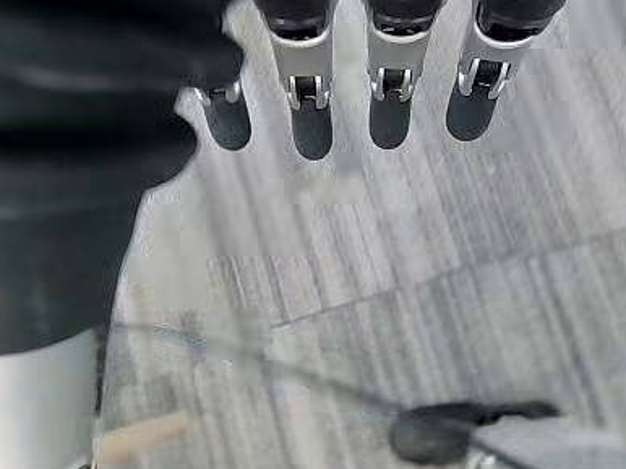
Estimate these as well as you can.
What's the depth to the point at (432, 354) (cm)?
58.6 centimeters

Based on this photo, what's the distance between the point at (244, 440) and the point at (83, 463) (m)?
0.546 meters

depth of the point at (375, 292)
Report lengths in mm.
604 millimeters

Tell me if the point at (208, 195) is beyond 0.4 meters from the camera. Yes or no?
yes

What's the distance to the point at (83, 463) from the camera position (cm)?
8.2 centimeters

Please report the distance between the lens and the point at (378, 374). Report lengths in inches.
23.1 inches

